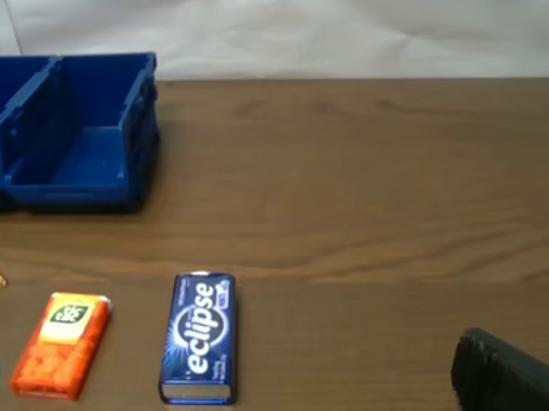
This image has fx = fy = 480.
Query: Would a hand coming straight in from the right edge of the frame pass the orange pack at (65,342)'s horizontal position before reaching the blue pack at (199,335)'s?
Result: No.
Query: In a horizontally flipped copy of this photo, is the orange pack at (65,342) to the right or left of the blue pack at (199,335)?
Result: Right.
